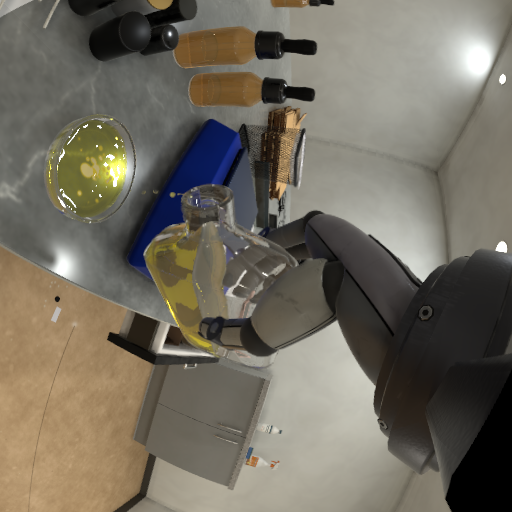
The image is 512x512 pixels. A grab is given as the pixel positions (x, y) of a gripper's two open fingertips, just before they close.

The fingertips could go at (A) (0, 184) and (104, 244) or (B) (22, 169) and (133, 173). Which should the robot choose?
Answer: B

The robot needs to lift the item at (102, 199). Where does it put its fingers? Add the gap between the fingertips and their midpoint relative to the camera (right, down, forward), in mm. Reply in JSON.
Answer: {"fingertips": [[84, 237], [97, 98]], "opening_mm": 84, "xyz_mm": [-98, -51, 111]}

